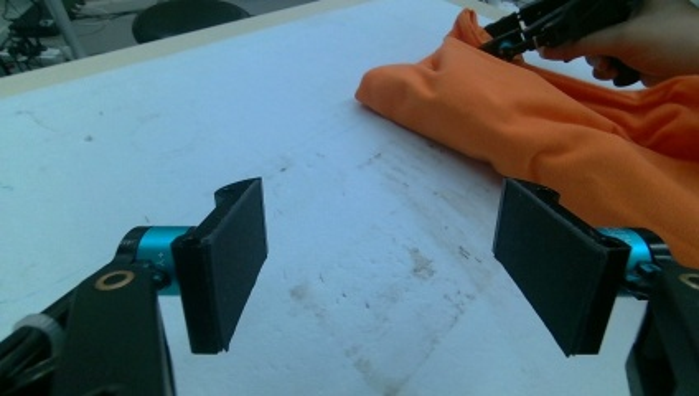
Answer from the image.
What depth would a depth sensor at the camera report for the bare counter located at (248, 106)?
a. 316mm b. 196mm c. 76mm d. 122mm
a
What depth would a depth sensor at the camera report for the spot at (358, 240)?
a. 356mm b. 228mm c. 146mm d. 93mm
b
What depth would a depth sensor at the camera report for the spot at (165, 197)?
a. 377mm b. 149mm c. 94mm d. 237mm
d
What depth would a depth sensor at the camera report for the spot at (595, 377)?
a. 546mm b. 107mm c. 317mm d. 184mm
d
What depth would a depth sensor at the camera report for the spot at (27, 266)?
a. 195mm b. 882mm c. 1874mm d. 415mm
a
What depth would a depth sensor at the camera report for the spot at (607, 372)?
a. 300mm b. 187mm c. 483mm d. 778mm
b
